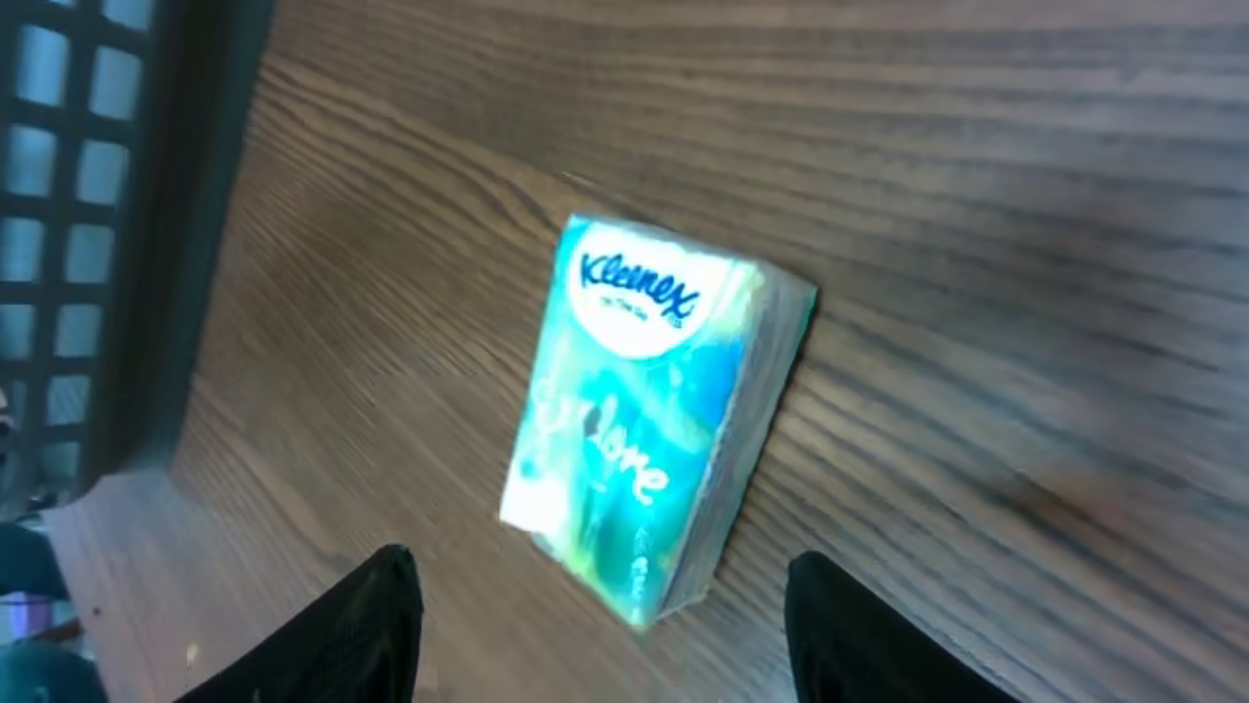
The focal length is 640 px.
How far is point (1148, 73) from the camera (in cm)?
10.2
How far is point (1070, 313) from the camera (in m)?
0.107
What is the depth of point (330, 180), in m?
0.251
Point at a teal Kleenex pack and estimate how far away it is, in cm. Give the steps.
Location: (674, 323)
Opposite edges: (586, 583), (696, 243)
Size in the image = sqrt((696 - 586)^2 + (583 - 243)^2) = 357 px
True size ≈ 7.3 cm
Depth = focal length * true size / size in the image = 640 * 7.3 / 357 = 13.1 cm
